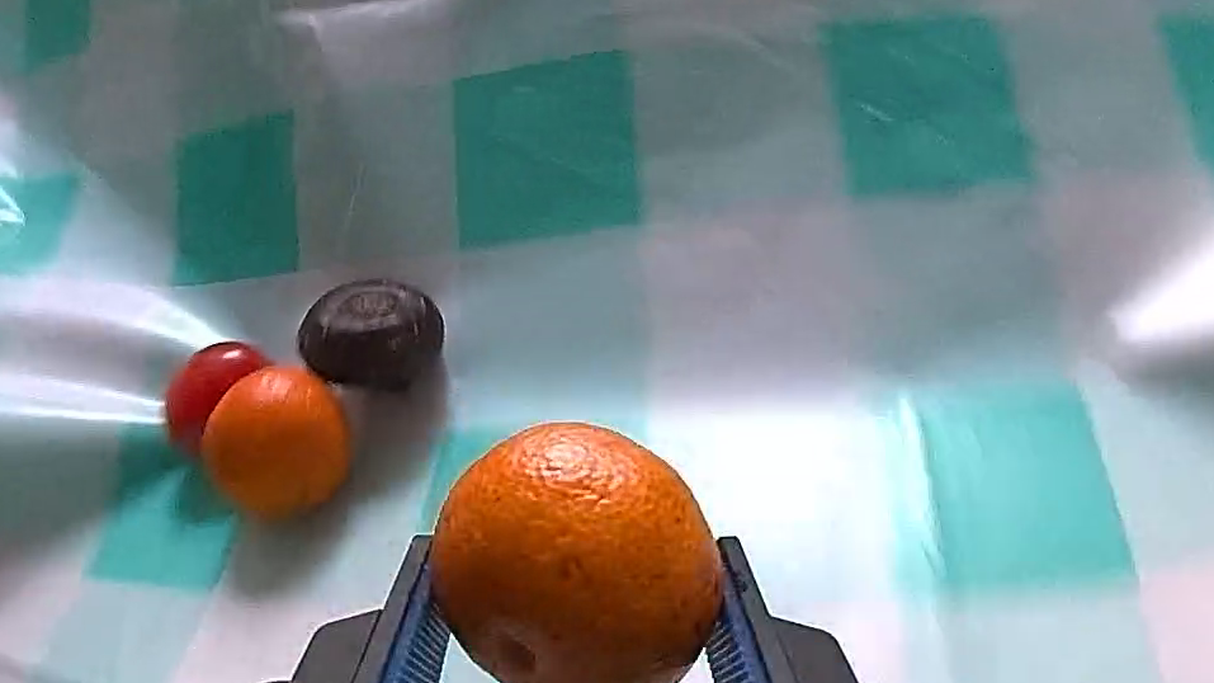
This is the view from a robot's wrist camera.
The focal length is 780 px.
(1) If the photo were cut along a vertical line running between the small round orange fruit near (574,559) and the dark wrinkled round fruit near (377,335), which piece would hold the dark wrinkled round fruit near (377,335), the left or right one?
Solution: Left.
(2) A curtain drawn across the picture starting from the left side would cover which first, the small round orange fruit near (574,559) or the dark wrinkled round fruit near (377,335)?
Solution: The dark wrinkled round fruit.
